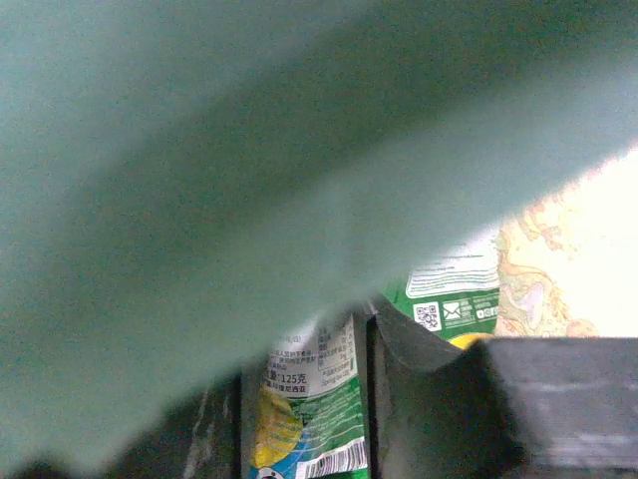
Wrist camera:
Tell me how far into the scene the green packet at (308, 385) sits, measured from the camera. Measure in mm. 104
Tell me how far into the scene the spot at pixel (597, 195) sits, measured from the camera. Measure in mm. 155
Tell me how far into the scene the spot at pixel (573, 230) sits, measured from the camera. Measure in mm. 171
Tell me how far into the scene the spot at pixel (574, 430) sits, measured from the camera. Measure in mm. 29
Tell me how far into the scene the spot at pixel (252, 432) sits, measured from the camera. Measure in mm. 89
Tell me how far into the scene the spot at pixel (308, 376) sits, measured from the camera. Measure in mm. 103
